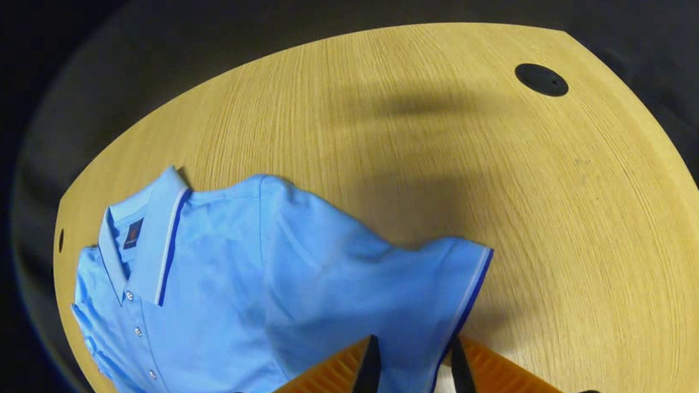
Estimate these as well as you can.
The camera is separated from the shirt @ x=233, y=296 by 15.6 cm.
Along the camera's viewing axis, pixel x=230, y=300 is 15.5 cm out.
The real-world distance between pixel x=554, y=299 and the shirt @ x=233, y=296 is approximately 20.0 cm.
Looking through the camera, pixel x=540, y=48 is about 20.7 cm away.
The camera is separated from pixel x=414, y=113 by 18.5 cm.
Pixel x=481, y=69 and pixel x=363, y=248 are 20.1 cm apart.
